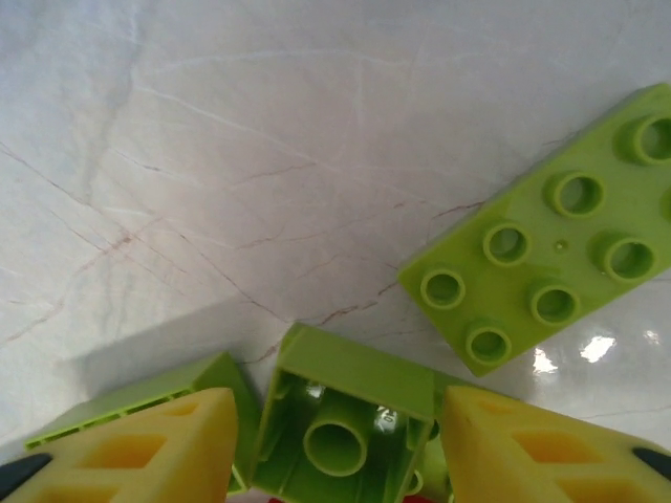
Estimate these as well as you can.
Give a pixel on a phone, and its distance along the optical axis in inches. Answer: No phone in view
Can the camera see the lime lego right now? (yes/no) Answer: Yes
